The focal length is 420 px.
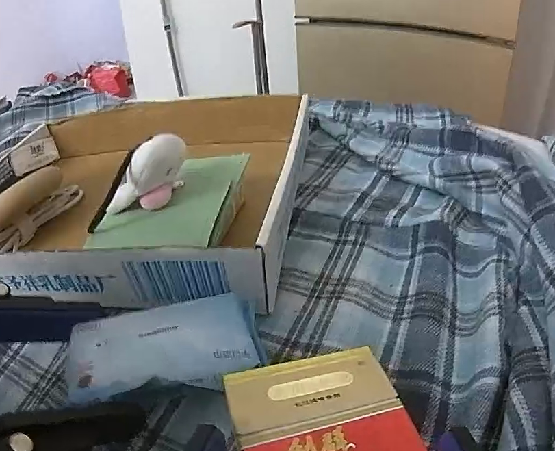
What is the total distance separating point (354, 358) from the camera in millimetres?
140

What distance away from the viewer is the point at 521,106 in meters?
1.34

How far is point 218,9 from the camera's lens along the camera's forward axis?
150.2cm

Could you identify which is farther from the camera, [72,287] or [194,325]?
[72,287]

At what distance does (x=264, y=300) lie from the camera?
0.18 m

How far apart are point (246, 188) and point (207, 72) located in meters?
1.57

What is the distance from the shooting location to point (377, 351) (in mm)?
169

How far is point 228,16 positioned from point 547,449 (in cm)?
169.6

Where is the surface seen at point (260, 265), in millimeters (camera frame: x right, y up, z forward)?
(-7, -16, 169)

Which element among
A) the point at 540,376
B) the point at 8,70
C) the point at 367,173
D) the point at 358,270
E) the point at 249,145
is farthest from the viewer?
the point at 8,70

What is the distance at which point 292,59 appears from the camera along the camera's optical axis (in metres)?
1.54

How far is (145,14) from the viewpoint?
5.188 ft

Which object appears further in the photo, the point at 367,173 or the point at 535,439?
the point at 367,173

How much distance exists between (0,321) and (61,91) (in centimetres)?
40.9

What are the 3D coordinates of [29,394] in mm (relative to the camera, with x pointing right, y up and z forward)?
(-122, -72, 165)

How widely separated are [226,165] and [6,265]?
13.7 cm

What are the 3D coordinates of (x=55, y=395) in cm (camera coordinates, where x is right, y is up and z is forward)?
(-10.5, -7.0, 16.2)

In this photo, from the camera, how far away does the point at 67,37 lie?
269.6 cm

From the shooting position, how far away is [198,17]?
1545mm

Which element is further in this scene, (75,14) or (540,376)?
(75,14)

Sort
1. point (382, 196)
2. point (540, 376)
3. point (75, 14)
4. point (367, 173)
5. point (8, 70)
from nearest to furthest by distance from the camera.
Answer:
1. point (540, 376)
2. point (382, 196)
3. point (367, 173)
4. point (8, 70)
5. point (75, 14)

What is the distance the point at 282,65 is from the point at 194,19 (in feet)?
1.38

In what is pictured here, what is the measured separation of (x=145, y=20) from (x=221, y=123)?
160.8 centimetres
